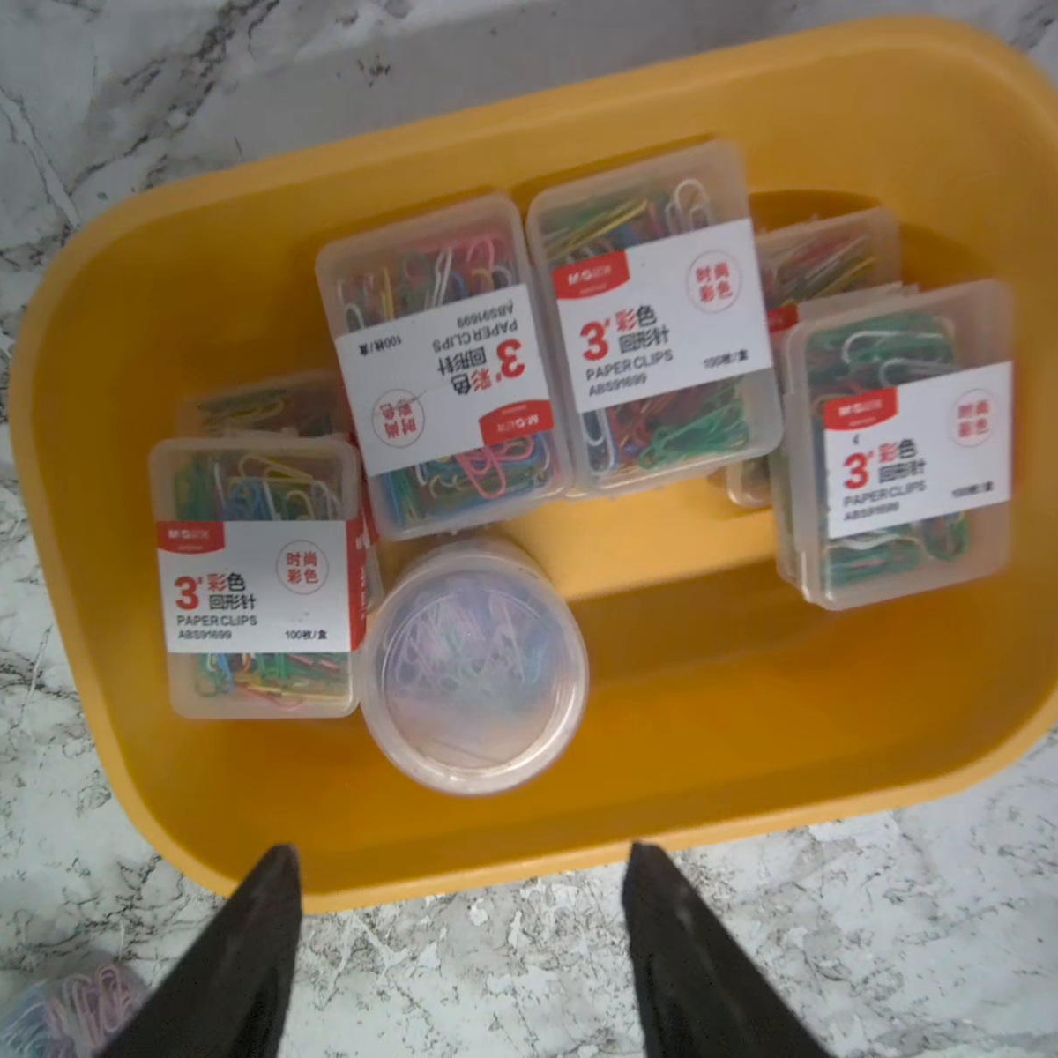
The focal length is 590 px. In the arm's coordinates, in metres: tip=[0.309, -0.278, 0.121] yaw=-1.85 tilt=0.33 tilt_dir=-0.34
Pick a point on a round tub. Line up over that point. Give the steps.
Round tub: pixel (471, 665)
Going straight down, the gripper lands at: (449, 718)
Error right in the image ≈ 0.006 m
Error up in the image ≈ 0.013 m
Image right, in the arm's axes = (cos(yaw), sin(yaw)) = (cos(-1.85), sin(-1.85)) = (-0.276, -0.961)
Image up, in the arm's axes = (-sin(yaw), cos(yaw)) = (0.961, -0.276)
Move = error right · image right + error up · image up = 0.006 · (-0.276, -0.961) + 0.013 · (0.961, -0.276) = (0.011, -0.009) m
New position = tip + move = (0.309, -0.278) + (0.011, -0.009) = (0.320, -0.287) m
Distance to move = √(0.011² + (-0.009)²) = 0.014 m
Lined up before the move (within 0.02 m)? 0.014 < 0.02, so yes
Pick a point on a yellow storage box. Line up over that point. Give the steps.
Yellow storage box: pixel (1018, 639)
Going straight down, the gripper lands at: (449, 718)
Error right in the image ≈ 0.140 m
Error up in the image ≈ 0.018 m
Image right, in the arm's axes = (cos(yaw), sin(yaw)) = (cos(-1.85), sin(-1.85)) = (-0.276, -0.961)
Image up, in the arm's axes = (-sin(yaw), cos(yaw)) = (0.961, -0.276)
Move = error right · image right + error up · image up = 0.140 · (-0.276, -0.961) + 0.018 · (0.961, -0.276) = (-0.021, -0.140) m
New position = tip + move = (0.309, -0.278) + (-0.021, -0.140) = (0.288, -0.418) m
Distance to move = √((-0.021)² + (-0.140)²) = 0.142 m
Lined up before the move (within 0.02 m)? 0.142 ≥ 0.02, so no
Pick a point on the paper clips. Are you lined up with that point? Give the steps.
Paper clips: pixel (653, 309)
Going straight down, the gripper lands at: (449, 718)
Error right in the image ≈ 0.047 m
Error up in the image ≈ 0.093 m
Image right, in the arm's axes = (cos(yaw), sin(yaw)) = (cos(-1.85), sin(-1.85)) = (-0.276, -0.961)
Image up, in the arm's axes = (-sin(yaw), cos(yaw)) = (0.961, -0.276)
Move = error right · image right + error up · image up = 0.047 · (-0.276, -0.961) + 0.093 · (0.961, -0.276) = (0.076, -0.071) m
New position = tip + move = (0.309, -0.278) + (0.076, -0.071) = (0.385, -0.349) m
Distance to move = √(0.076² + (-0.071)²) = 0.104 m
Lined up (within 0.02 m)? 0.104 ≥ 0.02, so no
